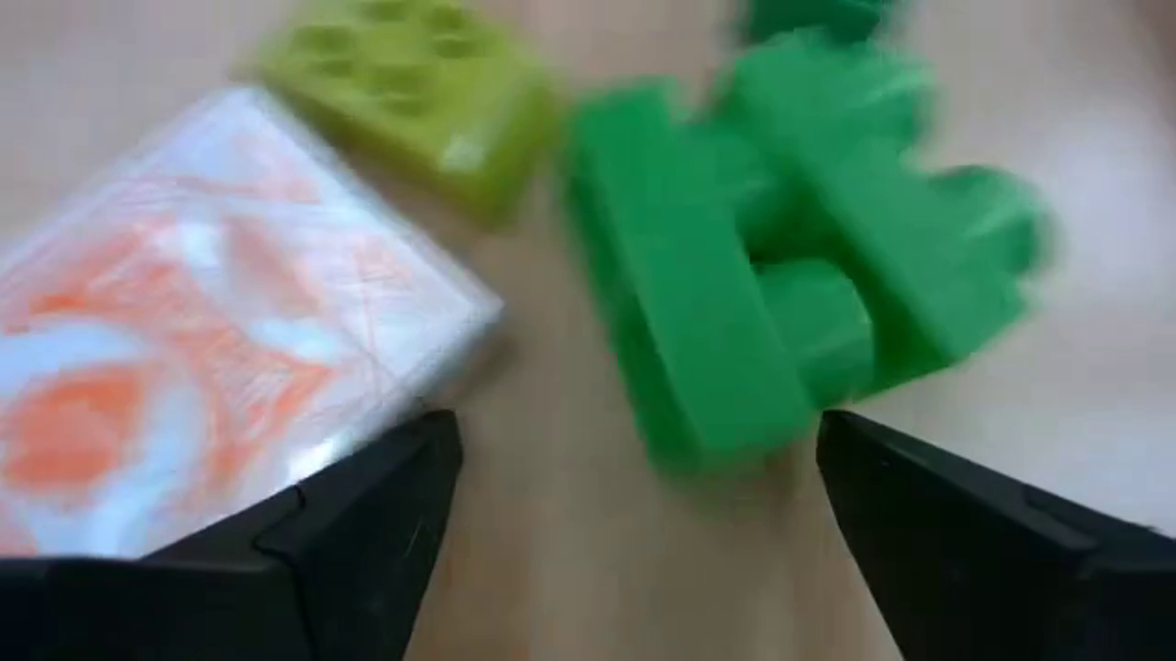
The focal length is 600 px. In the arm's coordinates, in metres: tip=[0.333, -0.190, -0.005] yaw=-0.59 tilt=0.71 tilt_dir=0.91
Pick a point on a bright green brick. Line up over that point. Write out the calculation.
Bright green brick: at (791, 313)
Going straight down, the gripper lands at: (646, 439)
Offset right in the image ≈ 0.019 m
Offset up in the image ≈ 0.014 m
Image right, in the arm's axes = (cos(yaw), sin(yaw)) = (cos(-0.59), sin(-0.59)) = (0.831, -0.556)
Image up, in the arm's axes = (-sin(yaw), cos(yaw)) = (0.556, 0.831)
Move = offset right × image right + offset up × image up = 0.019 × (0.831, -0.556) + 0.014 × (0.556, 0.831) = (0.024, 0.001) m
Goal = tip + move = (0.333, -0.190) + (0.024, 0.001) = (0.357, -0.189) m
Distance to move = √(0.024² + 0.001²) = 0.024 m
Lined up before the move (within 0.02 m)? 0.024 ≥ 0.02, so no
